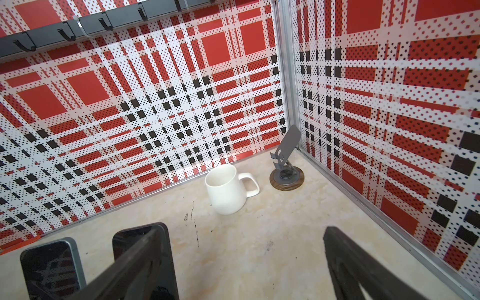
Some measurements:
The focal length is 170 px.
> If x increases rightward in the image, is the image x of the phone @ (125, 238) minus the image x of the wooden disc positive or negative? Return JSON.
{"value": "negative"}
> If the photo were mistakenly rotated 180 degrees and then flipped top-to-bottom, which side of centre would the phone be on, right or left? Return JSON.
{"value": "right"}
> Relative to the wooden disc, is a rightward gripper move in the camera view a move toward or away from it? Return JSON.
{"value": "toward"}
